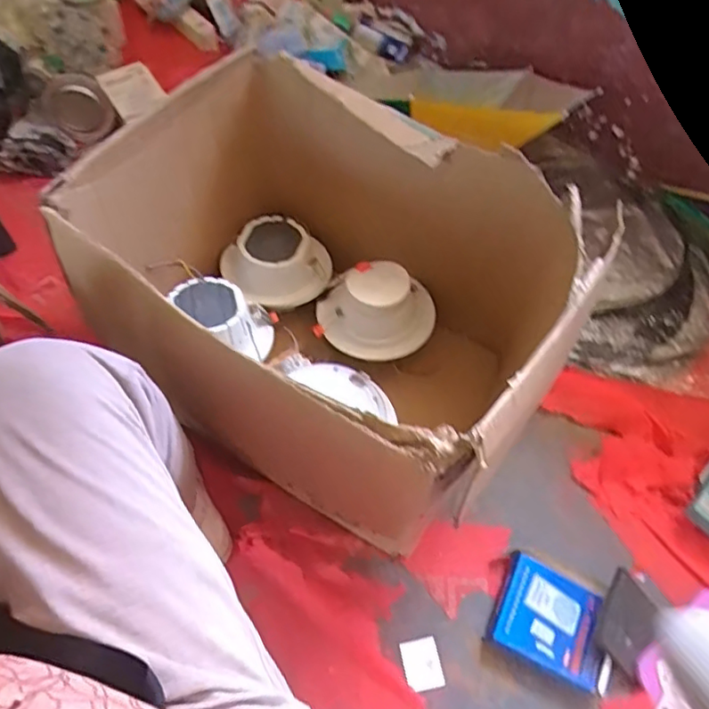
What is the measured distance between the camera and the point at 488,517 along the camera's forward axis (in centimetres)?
86.7

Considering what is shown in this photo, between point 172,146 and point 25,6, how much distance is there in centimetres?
80.4

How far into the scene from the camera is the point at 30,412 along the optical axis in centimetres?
35.6

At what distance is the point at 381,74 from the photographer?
4.679ft

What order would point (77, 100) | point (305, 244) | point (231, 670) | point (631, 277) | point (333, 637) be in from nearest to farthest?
point (231, 670), point (333, 637), point (305, 244), point (631, 277), point (77, 100)

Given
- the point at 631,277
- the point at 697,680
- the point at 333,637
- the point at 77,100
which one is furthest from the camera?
the point at 77,100

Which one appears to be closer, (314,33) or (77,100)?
(77,100)

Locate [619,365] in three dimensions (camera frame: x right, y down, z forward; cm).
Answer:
(45.2, 1.9, 99.6)

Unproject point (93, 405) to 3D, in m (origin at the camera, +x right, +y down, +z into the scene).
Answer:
(-0.173, 0.034, 0.386)

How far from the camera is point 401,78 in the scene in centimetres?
143.3

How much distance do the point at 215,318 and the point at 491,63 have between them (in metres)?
1.002

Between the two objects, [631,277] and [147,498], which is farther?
[631,277]

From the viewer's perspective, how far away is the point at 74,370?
0.401 m

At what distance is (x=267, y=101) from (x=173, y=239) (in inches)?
9.30

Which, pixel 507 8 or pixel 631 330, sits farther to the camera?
pixel 507 8

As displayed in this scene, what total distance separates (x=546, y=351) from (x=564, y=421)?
1.386 ft

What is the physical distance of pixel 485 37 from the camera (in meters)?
1.355

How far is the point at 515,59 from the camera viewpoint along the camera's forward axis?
135.7 cm

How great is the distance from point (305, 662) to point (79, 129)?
1.125 metres

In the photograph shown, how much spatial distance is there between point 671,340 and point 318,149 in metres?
0.689

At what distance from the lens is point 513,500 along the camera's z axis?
882 millimetres

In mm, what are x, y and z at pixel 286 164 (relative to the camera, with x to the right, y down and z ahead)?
(-103, -289, 886)

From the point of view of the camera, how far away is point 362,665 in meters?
0.721
